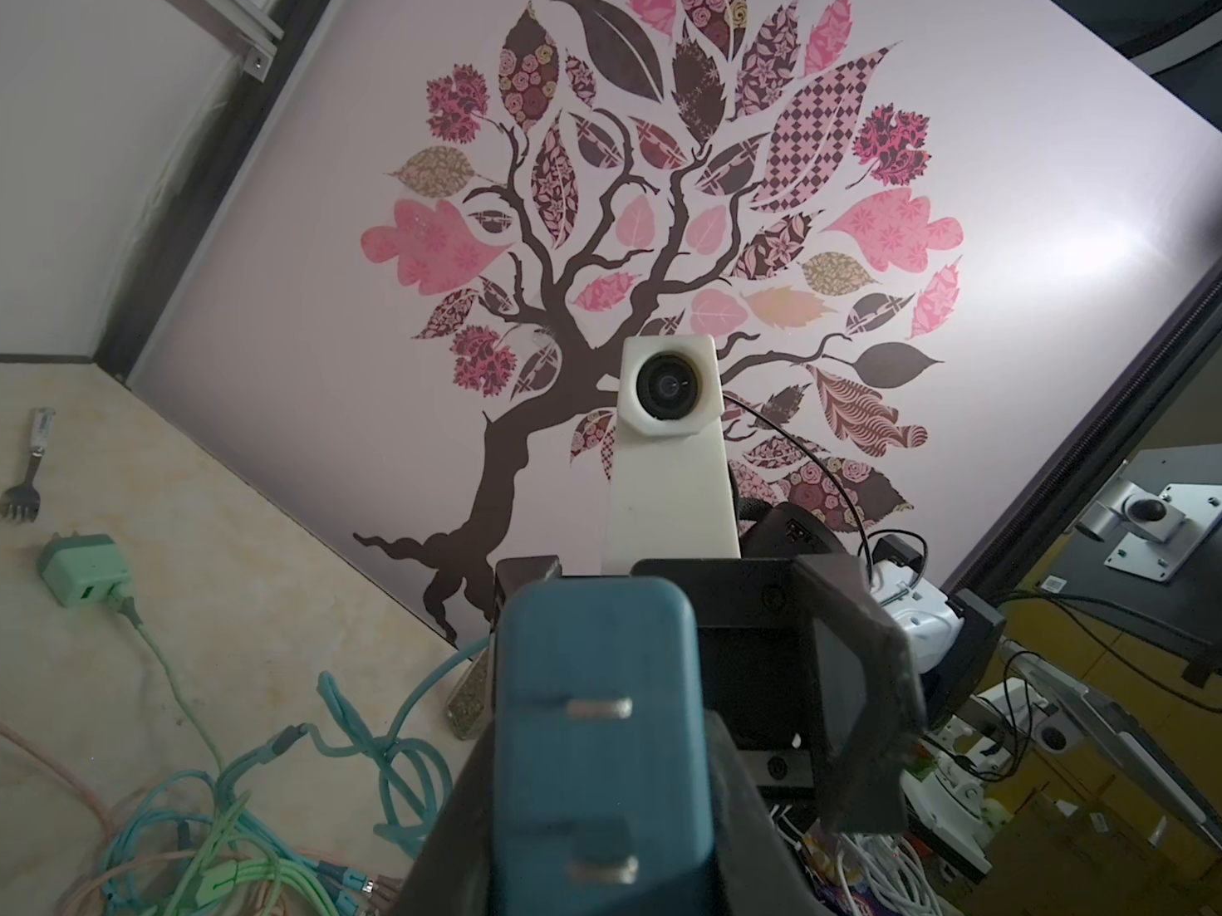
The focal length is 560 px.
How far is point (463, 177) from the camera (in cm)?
68.1
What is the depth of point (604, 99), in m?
0.655
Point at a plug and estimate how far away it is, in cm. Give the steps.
Location: (84, 570)
Opposite edges: (79, 535), (88, 603)
Span in pixels = √((88 − 79)² + (603 − 535)²) = 69 px
True span ≈ 4.9 cm
Distance = focal length × true span ÷ span in pixels = 560 × 4.9 ÷ 69 = 39.8 cm
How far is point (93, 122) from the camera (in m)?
0.581
